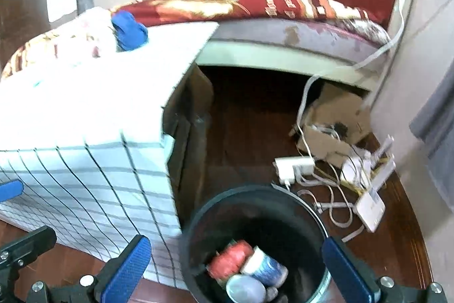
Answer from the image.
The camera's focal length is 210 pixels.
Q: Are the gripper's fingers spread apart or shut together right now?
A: The gripper is open, with its two blue-padded fingers spread apart.
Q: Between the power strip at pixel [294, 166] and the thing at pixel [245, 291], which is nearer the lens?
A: thing at pixel [245, 291]
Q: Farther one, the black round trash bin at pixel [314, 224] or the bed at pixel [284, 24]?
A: bed
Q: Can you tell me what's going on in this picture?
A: A gripper with blue pads is held over a black bin with a few items in it, next to a surface draped in a white checkered cloth, with a bed, a cardboard box and a tangle of white cables and devices on the dark floor behind.
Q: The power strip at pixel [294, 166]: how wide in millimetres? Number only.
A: 84
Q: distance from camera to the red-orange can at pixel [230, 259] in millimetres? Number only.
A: 406
